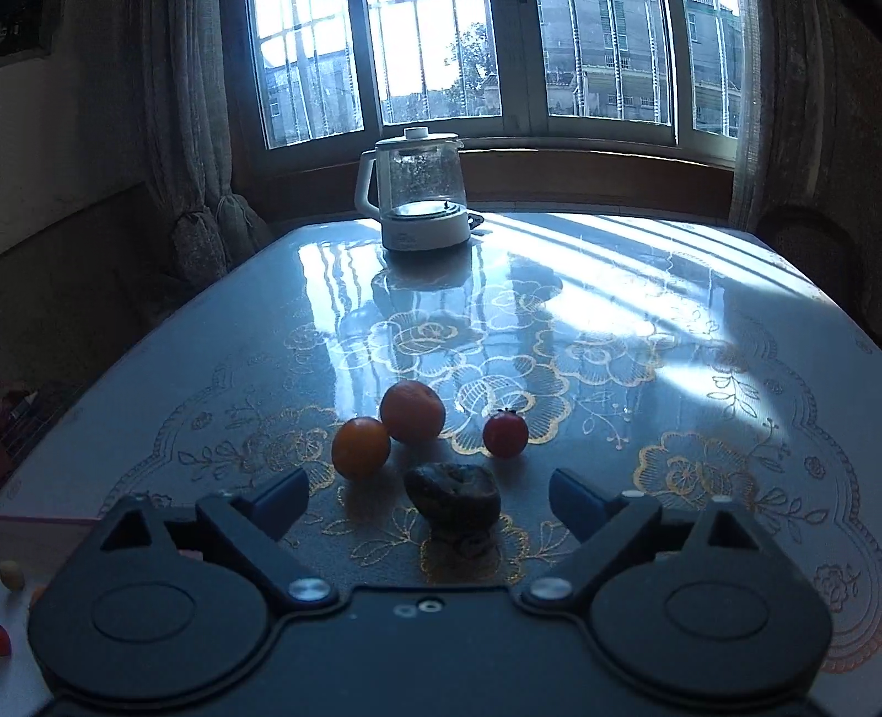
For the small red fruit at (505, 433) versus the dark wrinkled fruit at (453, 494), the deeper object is the small red fruit.
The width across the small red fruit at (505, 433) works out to 2.8 cm.
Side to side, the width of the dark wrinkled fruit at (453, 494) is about 4.5 cm.
